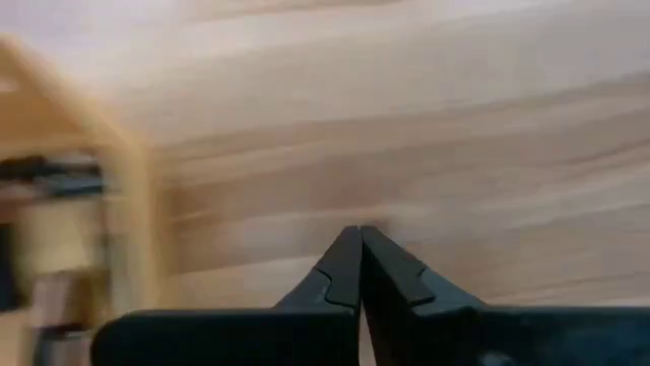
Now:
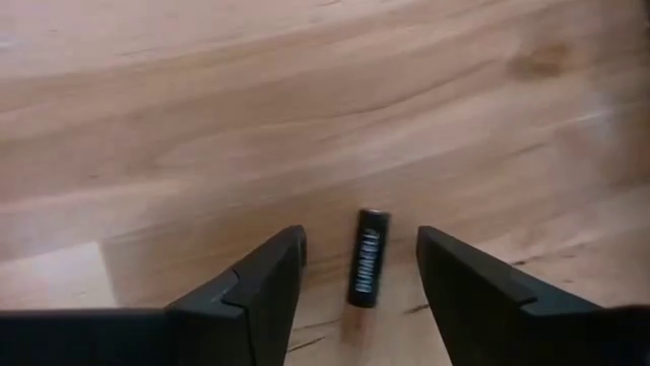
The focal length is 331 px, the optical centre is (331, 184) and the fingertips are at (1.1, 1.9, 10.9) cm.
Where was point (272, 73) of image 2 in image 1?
[491, 130]
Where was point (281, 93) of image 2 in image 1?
[498, 145]
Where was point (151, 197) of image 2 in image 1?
[398, 218]
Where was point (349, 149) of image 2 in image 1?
[553, 194]
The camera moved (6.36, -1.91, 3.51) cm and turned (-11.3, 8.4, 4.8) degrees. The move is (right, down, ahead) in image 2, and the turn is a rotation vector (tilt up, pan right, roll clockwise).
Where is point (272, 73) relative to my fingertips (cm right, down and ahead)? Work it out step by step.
Match in image 1: (491, 130)
Lens distortion: small
With the camera's turn undone = (491, 130) rotated by (11.3, -8.4, -4.8) degrees = (434, 54)
Shift in x = 434 − 272 = 162 px
Pixels from centre = 434 − 331 = 103 px
Depth = (focal length × move right − pixels from centre × move ahead) ÷ shift = (331 × 6.36 − 103 × 3.51) ÷ 162 = (2105.16 − 361.53) ÷ 162 = 1743.63 ÷ 162 = 10.8 cm
Right of the camera = (x − centre x) × depth ÷ focal length = (272 − 331) × 10.8 ÷ 331 = -1.9 cm
Down from the camera = (y − centre y) × depth ÷ focal length = (73 − 184) × 10.8 ÷ 331 = -3.6 cm
Offset = (right, down, depth) − fingertips = (-1.9, -3.6, 10.8) − (1.1, 1.9, 10.9) = (-3.0, -5.5, -0.1) cm
Between the fingers? no
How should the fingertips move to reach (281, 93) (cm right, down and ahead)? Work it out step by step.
Match in image 1: (498, 145)
Lens distortion: small
With the camera's turn undone = (498, 145) rotated by (11.3, -8.4, -4.8) degrees = (441, 69)
Shift in x = 441 − 281 = 160 px
Pixels from centre = 441 − 331 = 110 px
Depth = (focal length × move right − pixels from centre × move ahead) ÷ shift = (331 × 6.36 − 110 × 3.51) ÷ 160 = (2105.16 − 386.1) ÷ 160 = 1719.06 ÷ 160 = 10.7 cm
Right of the camera = (x − centre x) × depth ÷ focal length = (281 − 331) × 10.7 ÷ 331 = -1.6 cm
Down from the camera = (y − centre y) × depth ÷ focal length = (93 − 184) × 10.7 ÷ 331 = -2.9 cm
Offset = (right, down, depth) − fingertips = (-1.6, -2.9, 10.7) − (1.1, 1.9, 10.9) = (-2.7, -4.8, -0.2) cm
Between the fingers? no
